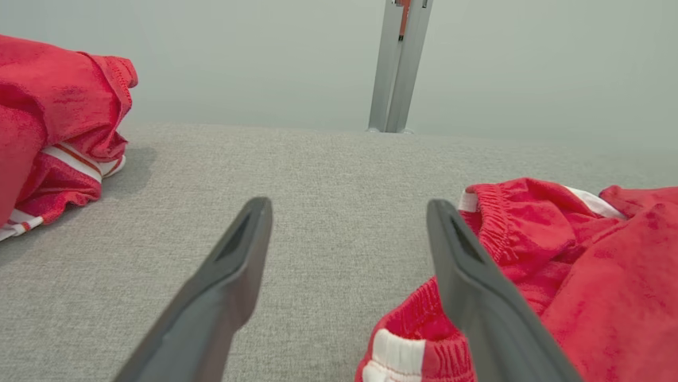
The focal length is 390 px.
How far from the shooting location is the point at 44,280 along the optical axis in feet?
0.73

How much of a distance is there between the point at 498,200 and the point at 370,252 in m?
0.09

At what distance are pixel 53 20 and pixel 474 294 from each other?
76.8 cm

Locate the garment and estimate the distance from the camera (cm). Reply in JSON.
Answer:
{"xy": [664, 300], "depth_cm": 18.9}

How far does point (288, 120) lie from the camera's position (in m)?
0.73

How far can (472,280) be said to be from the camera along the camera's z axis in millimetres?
79

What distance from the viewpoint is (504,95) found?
0.74 m

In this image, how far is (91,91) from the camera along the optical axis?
0.852 ft

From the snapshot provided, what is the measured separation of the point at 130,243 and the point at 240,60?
48.6 centimetres

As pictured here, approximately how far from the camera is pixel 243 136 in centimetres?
39.8

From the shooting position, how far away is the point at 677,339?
174mm

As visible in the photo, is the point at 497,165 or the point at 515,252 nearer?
the point at 515,252

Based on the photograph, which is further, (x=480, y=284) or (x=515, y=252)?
(x=515, y=252)

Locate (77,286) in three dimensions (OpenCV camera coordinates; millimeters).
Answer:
(-152, 56, 221)

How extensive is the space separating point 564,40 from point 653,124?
0.31 meters

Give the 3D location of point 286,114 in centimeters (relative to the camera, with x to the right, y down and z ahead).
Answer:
(-9.7, -14.3, 72.4)

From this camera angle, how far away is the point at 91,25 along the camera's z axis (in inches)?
24.09

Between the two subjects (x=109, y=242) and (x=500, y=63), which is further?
(x=500, y=63)
